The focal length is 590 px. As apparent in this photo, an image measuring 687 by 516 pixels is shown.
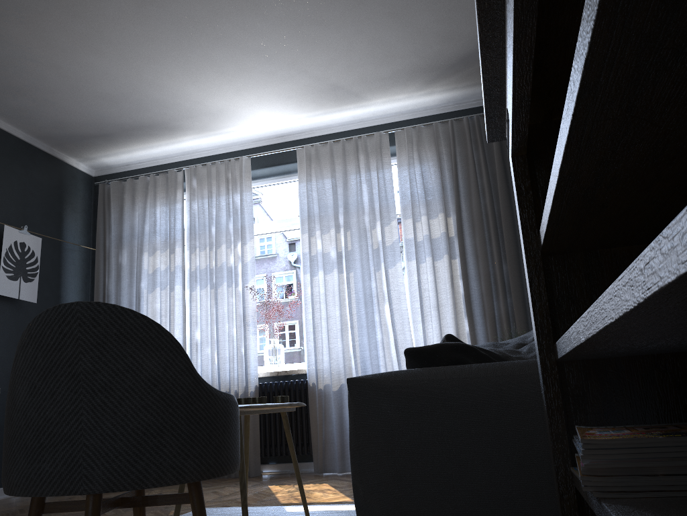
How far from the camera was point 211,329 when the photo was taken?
5137mm

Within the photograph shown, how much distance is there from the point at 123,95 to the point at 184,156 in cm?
118

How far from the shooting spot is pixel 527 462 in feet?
4.33

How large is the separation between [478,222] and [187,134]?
2.71 metres

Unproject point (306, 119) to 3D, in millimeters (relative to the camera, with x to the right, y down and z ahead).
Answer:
(-325, -1309, 5284)

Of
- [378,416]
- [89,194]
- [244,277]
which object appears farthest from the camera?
[89,194]

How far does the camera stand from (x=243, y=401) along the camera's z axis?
2.48 m

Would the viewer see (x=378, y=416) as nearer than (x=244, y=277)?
Yes

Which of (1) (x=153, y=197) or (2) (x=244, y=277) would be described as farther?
(1) (x=153, y=197)

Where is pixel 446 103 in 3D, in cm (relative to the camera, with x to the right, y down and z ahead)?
(89, -142, 516)

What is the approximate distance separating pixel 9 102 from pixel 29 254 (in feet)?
4.01

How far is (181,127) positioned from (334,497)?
343cm

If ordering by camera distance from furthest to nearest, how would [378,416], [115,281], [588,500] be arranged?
[115,281] → [378,416] → [588,500]

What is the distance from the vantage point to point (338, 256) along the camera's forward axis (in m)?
4.97

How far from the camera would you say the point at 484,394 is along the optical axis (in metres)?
1.38

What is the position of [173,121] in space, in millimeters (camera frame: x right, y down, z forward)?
(-1475, -1261, 5159)

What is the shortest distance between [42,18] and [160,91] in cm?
104

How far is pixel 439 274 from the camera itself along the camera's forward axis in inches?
186

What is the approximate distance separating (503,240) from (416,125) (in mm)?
1235

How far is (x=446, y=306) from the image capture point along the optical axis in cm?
467

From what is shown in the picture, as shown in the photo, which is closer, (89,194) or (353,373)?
(353,373)

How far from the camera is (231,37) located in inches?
159

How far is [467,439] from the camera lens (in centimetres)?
136
